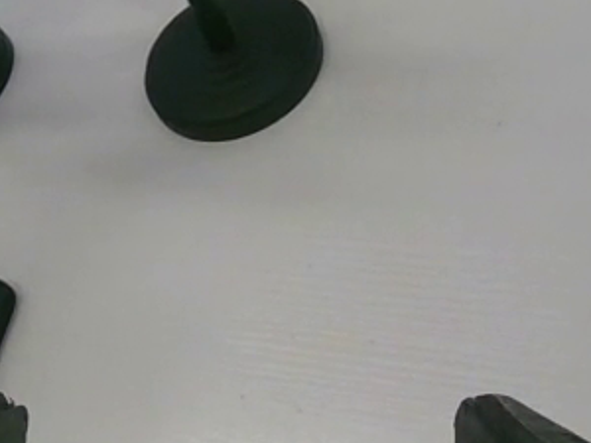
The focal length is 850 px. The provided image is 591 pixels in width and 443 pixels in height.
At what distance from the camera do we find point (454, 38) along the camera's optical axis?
0.499m

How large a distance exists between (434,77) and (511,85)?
43mm

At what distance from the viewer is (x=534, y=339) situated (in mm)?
394

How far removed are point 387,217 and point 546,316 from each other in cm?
9.7

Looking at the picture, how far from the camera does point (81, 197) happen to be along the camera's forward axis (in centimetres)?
51.7

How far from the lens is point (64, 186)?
52.7 centimetres

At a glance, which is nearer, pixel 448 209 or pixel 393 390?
pixel 393 390

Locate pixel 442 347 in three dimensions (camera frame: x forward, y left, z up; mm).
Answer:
(404, -69, -60)

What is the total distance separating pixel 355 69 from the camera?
50.8 centimetres

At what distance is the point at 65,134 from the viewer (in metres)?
0.549

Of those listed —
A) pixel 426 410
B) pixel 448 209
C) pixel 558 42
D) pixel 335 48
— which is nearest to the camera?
pixel 426 410

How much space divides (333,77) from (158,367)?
0.651 feet

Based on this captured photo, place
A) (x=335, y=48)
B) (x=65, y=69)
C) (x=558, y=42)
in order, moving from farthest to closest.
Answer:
(x=65, y=69) → (x=335, y=48) → (x=558, y=42)

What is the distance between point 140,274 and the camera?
475 millimetres

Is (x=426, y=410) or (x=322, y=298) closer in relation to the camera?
(x=426, y=410)

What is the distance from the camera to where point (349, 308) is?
16.86 inches

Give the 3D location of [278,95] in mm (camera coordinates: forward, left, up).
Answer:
(497, 10, 72)

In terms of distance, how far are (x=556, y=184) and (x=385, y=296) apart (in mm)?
102

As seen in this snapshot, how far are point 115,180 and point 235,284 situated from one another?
11.6 cm

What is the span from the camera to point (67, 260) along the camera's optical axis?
19.49 inches

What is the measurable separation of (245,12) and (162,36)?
0.056m

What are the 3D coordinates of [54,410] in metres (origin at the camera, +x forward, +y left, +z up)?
(0.444, 0.130, -0.102)
